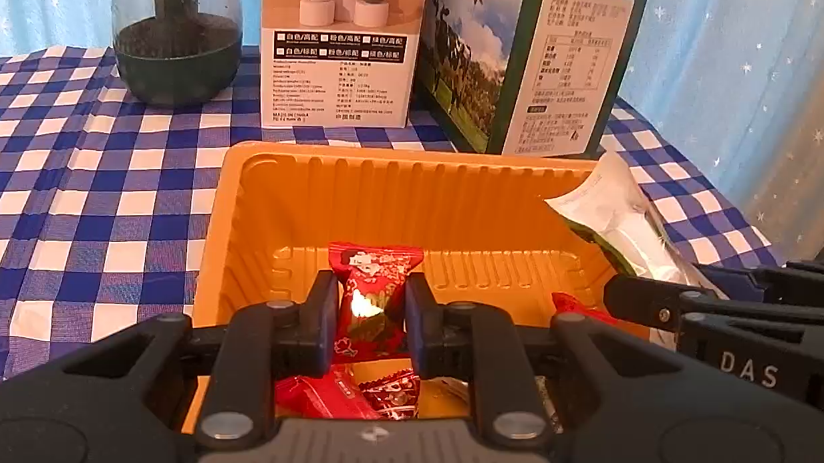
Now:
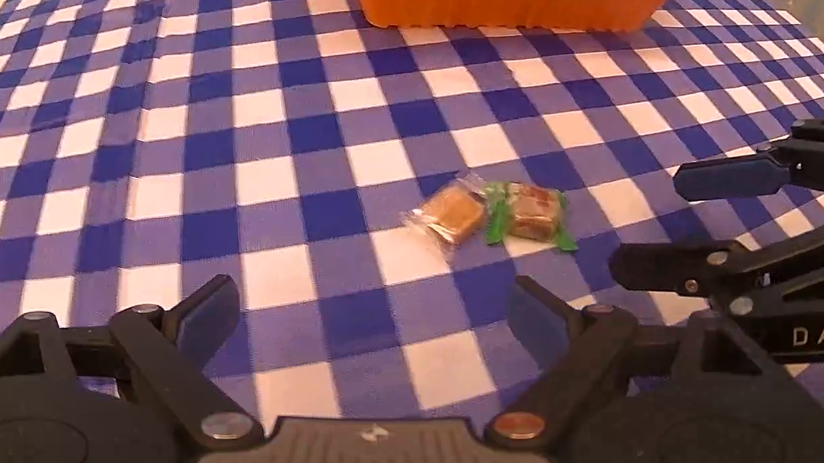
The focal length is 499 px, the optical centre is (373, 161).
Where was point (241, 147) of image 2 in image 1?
out of view
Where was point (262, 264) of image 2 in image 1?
out of view
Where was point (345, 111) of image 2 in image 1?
out of view
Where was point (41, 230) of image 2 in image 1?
out of view
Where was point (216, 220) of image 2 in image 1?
out of view
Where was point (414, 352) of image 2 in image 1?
out of view
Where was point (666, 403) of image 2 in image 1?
on the gripper
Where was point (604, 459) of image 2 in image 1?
on the gripper
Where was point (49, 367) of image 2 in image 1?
on the gripper
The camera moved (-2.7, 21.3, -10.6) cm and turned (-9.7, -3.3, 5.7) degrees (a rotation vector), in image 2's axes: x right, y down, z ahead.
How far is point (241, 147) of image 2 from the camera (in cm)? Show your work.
In image 1: out of view, so can't triangulate
Estimated depth: about 25.1 cm
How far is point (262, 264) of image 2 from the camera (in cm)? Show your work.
In image 1: out of view, so can't triangulate
Estimated depth: about 20.3 cm
